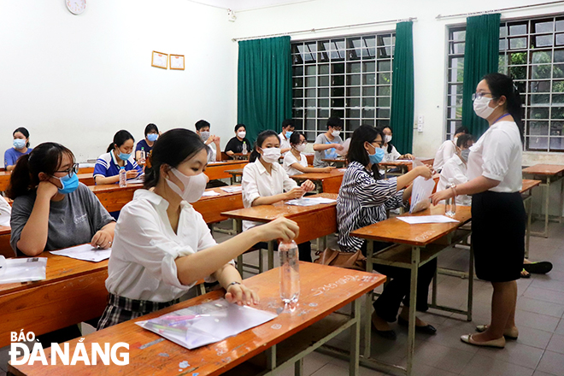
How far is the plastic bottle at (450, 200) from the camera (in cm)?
298.0
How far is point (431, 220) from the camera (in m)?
2.781
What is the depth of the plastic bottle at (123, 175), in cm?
416.8
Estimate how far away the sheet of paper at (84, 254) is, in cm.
208.6
